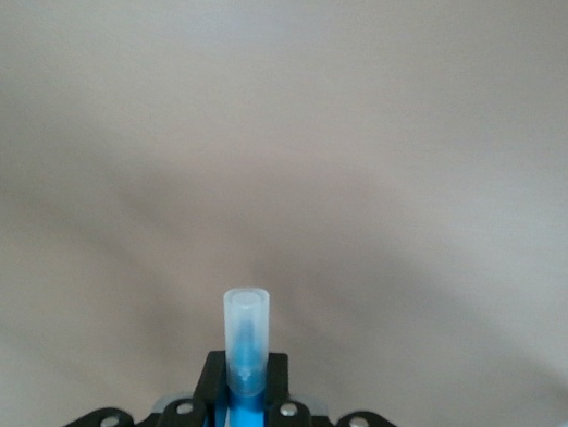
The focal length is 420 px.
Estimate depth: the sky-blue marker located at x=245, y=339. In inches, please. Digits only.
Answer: 5
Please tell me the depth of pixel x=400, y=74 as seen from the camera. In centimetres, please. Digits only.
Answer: 21
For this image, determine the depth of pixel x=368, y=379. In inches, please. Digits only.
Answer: 10
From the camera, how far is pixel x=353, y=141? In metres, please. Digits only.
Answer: 0.22
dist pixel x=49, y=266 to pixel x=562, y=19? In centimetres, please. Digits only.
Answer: 30
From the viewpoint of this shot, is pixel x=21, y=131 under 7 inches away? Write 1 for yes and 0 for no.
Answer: 0
